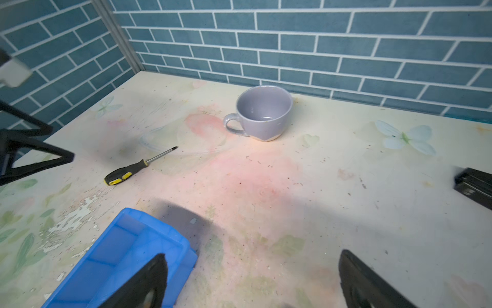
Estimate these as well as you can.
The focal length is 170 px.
To reach the screwdriver @ (x=122, y=173), the handle @ (x=233, y=116) would have to move horizontally in the image, toward the left.
Toward the screwdriver @ (x=122, y=173), the handle @ (x=233, y=116) must move in the image in this vertical direction: down.
